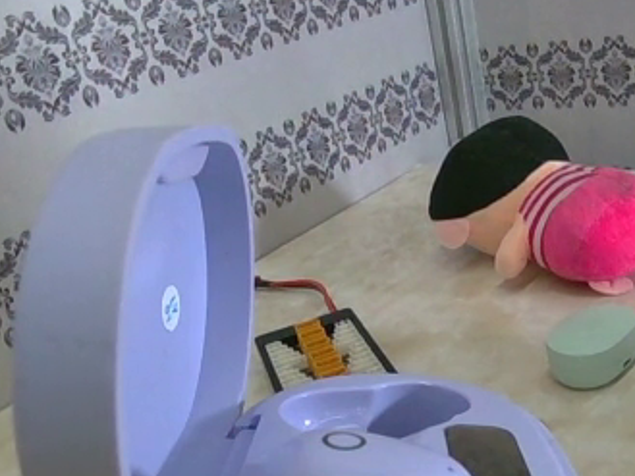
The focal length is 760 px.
Locate the plush doll with one point.
556,212
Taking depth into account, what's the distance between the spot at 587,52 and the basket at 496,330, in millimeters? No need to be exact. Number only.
no basket in view
